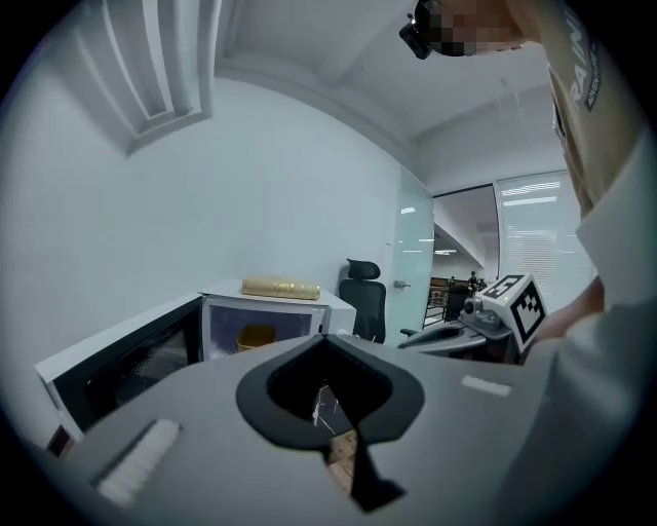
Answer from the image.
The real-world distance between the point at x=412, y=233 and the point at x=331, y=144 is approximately 128 cm.
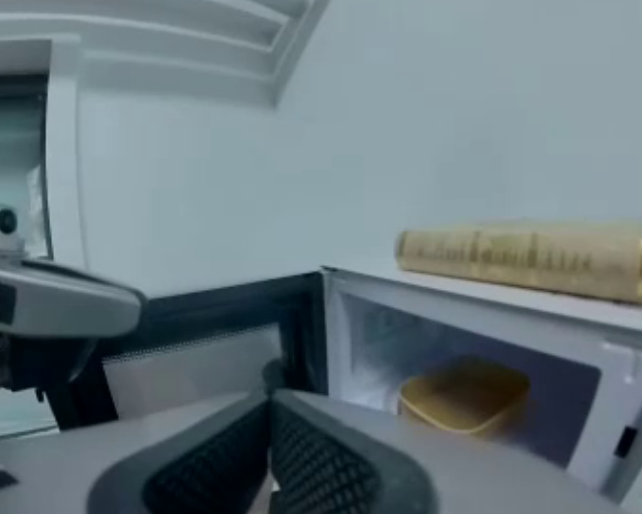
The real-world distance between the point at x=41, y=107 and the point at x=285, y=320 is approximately 145 cm.
